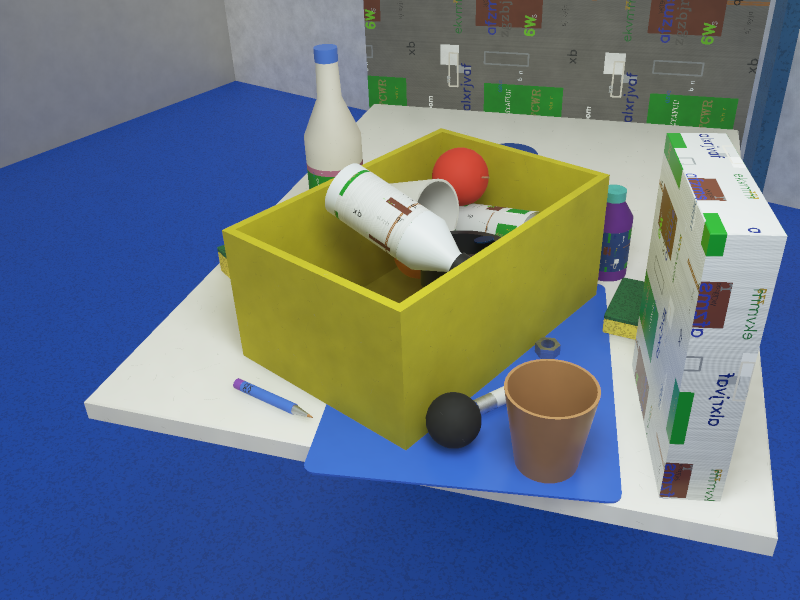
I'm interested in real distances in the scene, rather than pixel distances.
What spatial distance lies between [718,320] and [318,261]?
0.507 meters

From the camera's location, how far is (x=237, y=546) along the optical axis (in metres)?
1.838

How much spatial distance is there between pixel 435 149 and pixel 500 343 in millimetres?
332

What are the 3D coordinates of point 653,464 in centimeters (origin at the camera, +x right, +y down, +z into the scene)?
(24.9, 16.2, 79.8)

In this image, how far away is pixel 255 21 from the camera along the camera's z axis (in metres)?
4.421

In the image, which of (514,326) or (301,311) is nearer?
(301,311)

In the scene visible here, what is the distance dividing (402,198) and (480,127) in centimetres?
75.9

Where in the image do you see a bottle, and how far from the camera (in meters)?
(615, 235), 1.058 meters

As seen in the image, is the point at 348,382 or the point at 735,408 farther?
the point at 348,382

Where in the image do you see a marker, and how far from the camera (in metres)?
[269, 398], 0.896 metres

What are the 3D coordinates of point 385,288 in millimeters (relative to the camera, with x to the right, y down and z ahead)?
(-19, -15, 1091)

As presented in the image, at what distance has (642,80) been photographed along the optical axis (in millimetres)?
1540

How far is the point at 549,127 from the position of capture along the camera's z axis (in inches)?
62.19

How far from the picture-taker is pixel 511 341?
92.7 cm

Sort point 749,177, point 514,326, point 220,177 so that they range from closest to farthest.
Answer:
point 749,177, point 514,326, point 220,177

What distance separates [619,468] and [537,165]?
408 millimetres

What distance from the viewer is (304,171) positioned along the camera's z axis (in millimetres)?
3596

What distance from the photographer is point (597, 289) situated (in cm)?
107.6

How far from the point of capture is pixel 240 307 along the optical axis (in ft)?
3.062
